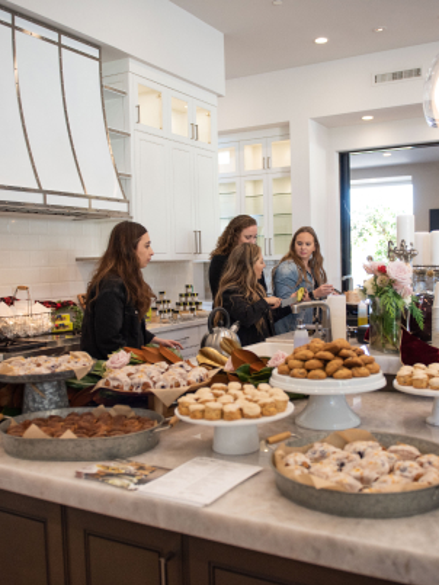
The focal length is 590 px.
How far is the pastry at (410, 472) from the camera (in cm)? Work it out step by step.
Edges: (394, 464), (423, 474)
Actual size ≈ 5.9 cm
Size in the image = √((423 − 394)² + (474 − 464)²) = 31 px
Distance = focal length × actual size ÷ size in the image = 590 × 5.9 ÷ 31 = 112.3 cm
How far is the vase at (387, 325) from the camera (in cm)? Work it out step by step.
Edges: (378, 297), (376, 352)
Actual size ≈ 21.2 cm
Size in the image = √((378 − 376)² + (352 − 297)²) = 55 px
Distance = focal length × actual size ÷ size in the image = 590 × 21.2 ÷ 55 = 227.4 cm
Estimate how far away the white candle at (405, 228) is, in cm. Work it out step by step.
Edges: (407, 214), (408, 245)
Actual size ≈ 14.1 cm
Size in the image = √((408 − 407)² + (245 − 214)²) = 31 px
Distance = focal length × actual size ÷ size in the image = 590 × 14.1 ÷ 31 = 268.4 cm
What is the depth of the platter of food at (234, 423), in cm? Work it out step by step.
Edges: (175, 412), (292, 412)
Actual size ≈ 28.2 cm
Size in the image = 292 − 175 = 117 px
Distance = focal length × actual size ÷ size in the image = 590 × 28.2 ÷ 117 = 142.2 cm
